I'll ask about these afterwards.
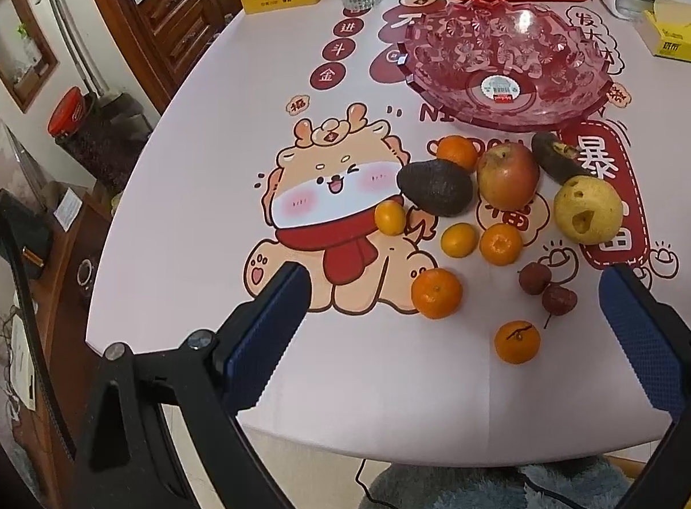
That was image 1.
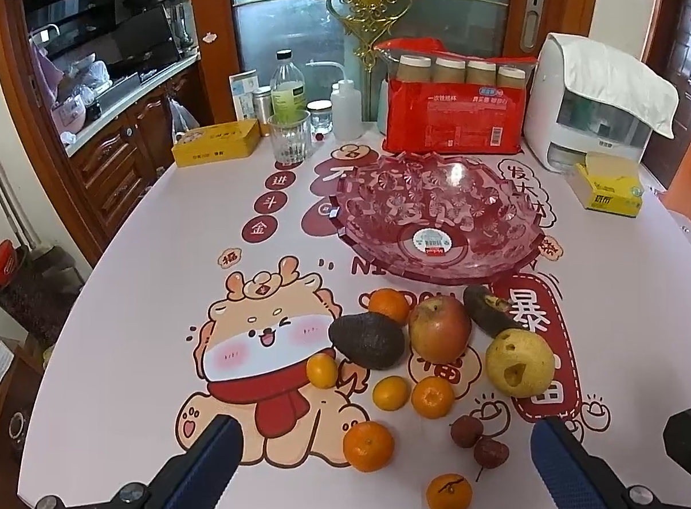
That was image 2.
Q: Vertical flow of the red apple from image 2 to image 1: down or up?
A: up
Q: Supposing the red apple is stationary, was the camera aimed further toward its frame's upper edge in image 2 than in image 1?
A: yes
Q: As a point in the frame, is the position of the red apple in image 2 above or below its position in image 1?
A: below
